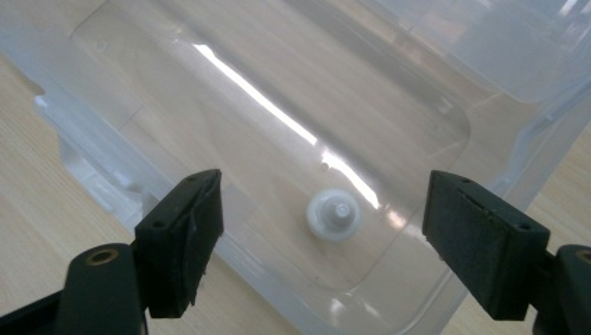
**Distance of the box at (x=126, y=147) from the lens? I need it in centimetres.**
Approximately 13.4 cm.

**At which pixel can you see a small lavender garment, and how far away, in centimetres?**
I can't tell, because I don't see any small lavender garment.

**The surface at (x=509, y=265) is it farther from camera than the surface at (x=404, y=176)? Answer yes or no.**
no

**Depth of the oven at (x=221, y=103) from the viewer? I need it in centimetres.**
No oven in view, so I can't say.

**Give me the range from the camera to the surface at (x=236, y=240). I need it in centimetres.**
21.7 cm from the camera.

